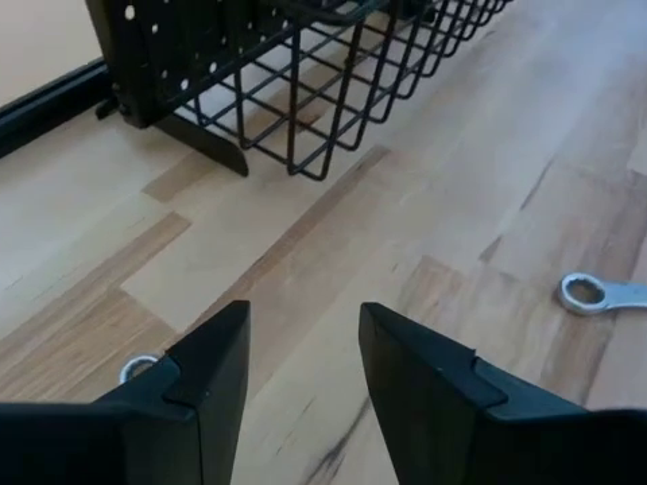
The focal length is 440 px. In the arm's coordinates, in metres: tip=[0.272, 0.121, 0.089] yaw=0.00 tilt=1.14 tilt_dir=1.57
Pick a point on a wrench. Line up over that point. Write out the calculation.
Wrench: pixel (591, 295)
Where the gripper would land: (294, 449)
Gap right in the image ≈ 0.142 m
Gap up in the image ≈ 0.064 m
Image right, in the arm's axes = (cos(yaw), sin(yaw)) = (cos(0.00), sin(0.00)) = (1.000, 0.000)
Image up, in the arm's axes = (-sin(yaw), cos(yaw)) = (0.000, 1.000)
Move = gap right × image right + gap up × image up = 0.142 × (1.000, 0.000) + 0.064 × (0.000, 1.000) = (0.142, 0.064) m
New position = tip + move = (0.272, 0.121) + (0.142, 0.064) = (0.414, 0.185) m
Distance to move = √(0.142² + 0.064²) = 0.156 m
Lined up already (within 0.02 m)? 0.156 ≥ 0.02, so no
